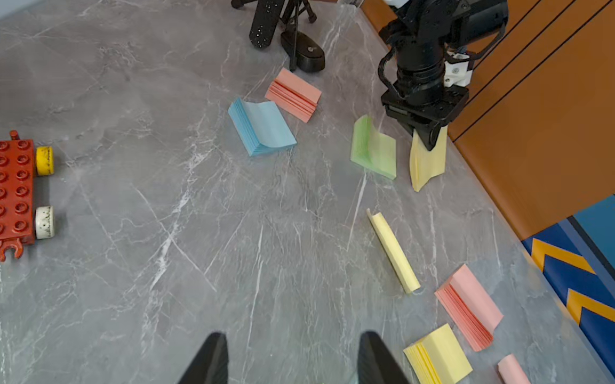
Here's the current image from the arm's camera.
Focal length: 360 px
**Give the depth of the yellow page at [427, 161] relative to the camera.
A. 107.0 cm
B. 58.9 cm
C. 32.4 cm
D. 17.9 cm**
B

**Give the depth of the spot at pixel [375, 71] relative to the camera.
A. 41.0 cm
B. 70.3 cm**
B

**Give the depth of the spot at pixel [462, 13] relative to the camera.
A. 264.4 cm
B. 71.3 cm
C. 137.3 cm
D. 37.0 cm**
D

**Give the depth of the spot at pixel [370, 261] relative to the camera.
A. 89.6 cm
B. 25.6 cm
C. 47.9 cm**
C

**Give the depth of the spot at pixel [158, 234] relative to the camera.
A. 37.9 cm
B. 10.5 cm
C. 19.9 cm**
A

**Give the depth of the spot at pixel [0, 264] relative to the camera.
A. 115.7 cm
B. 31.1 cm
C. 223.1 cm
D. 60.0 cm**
B

